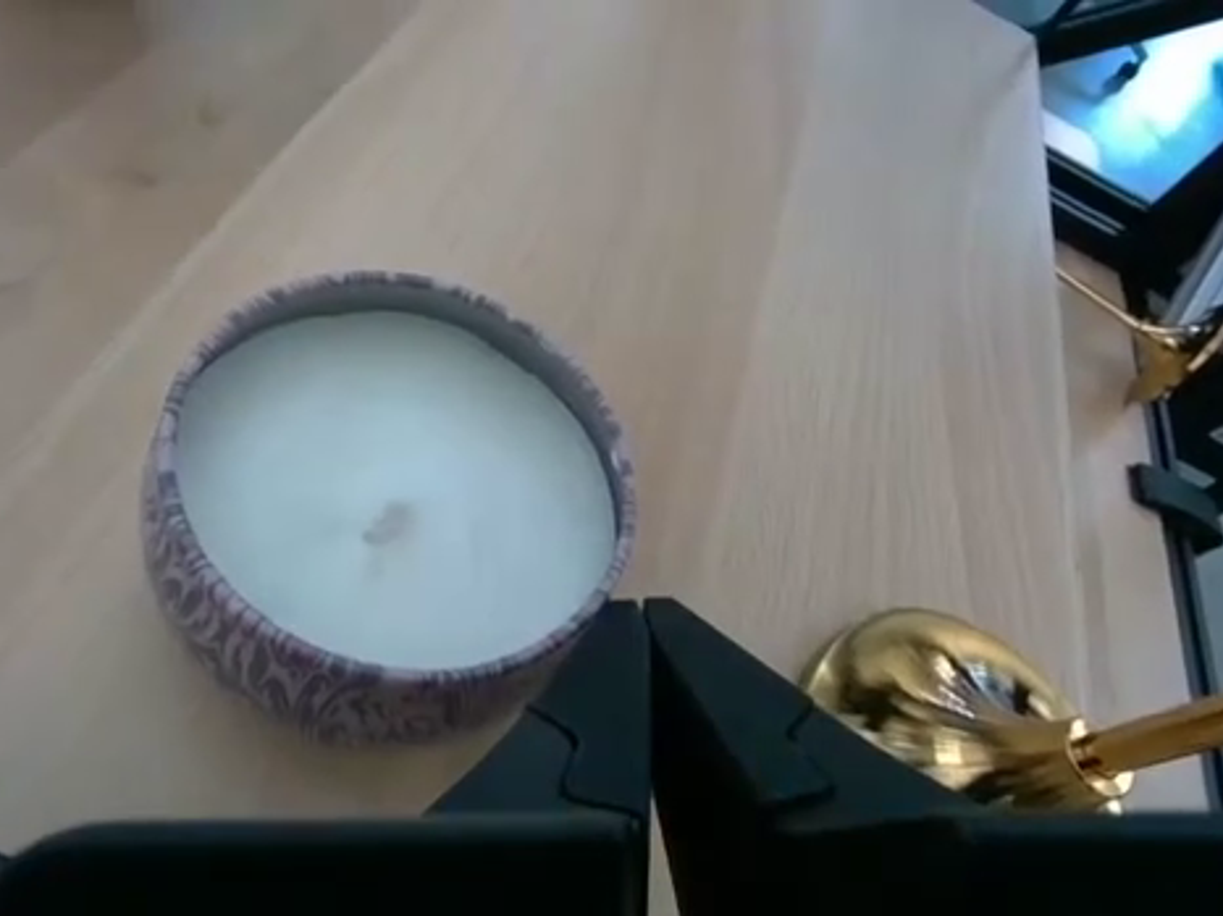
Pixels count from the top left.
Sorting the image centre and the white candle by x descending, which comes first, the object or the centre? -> The centre.
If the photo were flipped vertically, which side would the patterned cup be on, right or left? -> Left.
